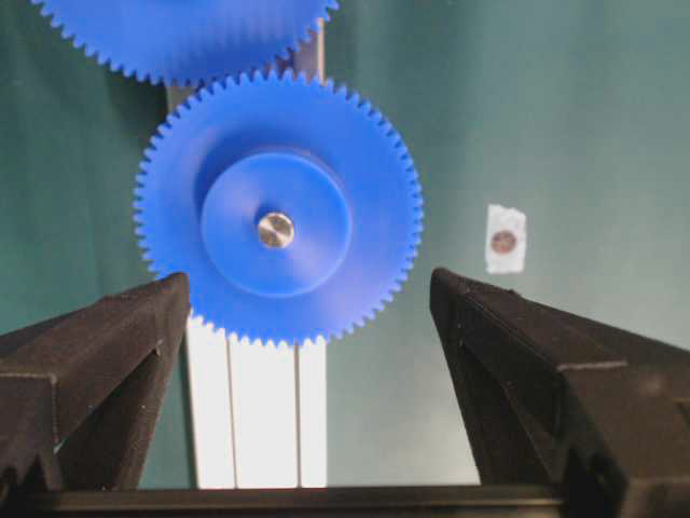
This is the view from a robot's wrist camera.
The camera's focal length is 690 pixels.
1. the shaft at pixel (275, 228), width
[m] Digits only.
0.01
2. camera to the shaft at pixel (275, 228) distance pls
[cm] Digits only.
23
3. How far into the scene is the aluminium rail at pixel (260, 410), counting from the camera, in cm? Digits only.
32
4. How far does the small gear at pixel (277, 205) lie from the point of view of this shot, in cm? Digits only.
23
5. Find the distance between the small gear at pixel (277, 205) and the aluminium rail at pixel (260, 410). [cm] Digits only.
13
